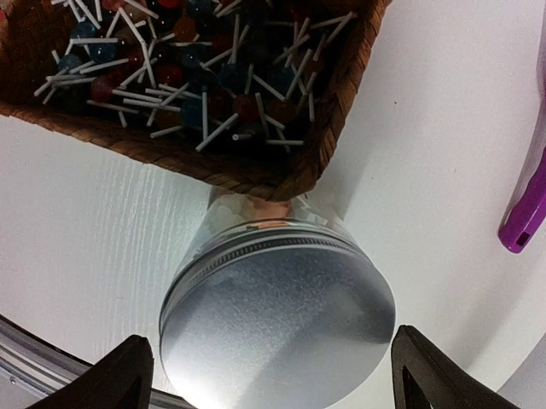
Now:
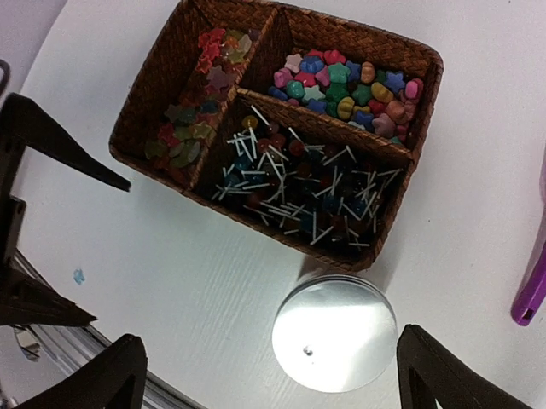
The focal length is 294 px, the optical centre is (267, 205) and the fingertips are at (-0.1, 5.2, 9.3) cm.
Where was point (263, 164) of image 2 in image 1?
[116, 30]
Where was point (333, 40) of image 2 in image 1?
out of view
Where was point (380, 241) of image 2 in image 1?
[330, 135]
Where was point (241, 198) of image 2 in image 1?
[81, 91]
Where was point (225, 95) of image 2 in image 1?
out of view
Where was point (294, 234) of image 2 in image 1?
[176, 134]
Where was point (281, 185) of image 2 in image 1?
[145, 57]
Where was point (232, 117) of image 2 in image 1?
out of view
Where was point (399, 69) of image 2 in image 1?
out of view
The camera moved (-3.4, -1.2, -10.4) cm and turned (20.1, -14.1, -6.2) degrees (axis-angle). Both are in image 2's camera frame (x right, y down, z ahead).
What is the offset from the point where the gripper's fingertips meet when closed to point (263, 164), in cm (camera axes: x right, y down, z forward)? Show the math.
Same point in image 1: (116, 30)
Lens distortion: too large to triangulate
Depth by eye ≈ 27.0 cm
Right of the camera = (x - centre x) · depth / focal length = (263 - 267) · 27.0 / 294 = -0.4 cm
Down from the camera = (y - centre y) · depth / focal length = (164 - 205) · 27.0 / 294 = -3.8 cm
Offset = (right, down, depth) - fingertips = (-0.4, -3.8, 27.0) - (-0.1, 5.2, 9.3) = (-0.3, -9.0, 17.7) cm
Is that point where the fingertips would close? no
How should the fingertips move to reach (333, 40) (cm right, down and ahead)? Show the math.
Same point in image 1: out of view, so can't triangulate
Depth by eye ≈ 24.7 cm
Right of the camera ≈ 6.4 cm
Down from the camera ≈ -15.9 cm
Offset = (right, down, depth) - fingertips = (6.4, -15.9, 24.7) - (-0.1, 5.2, 9.3) = (6.5, -21.1, 15.4) cm
Is that point where the fingertips would close? no
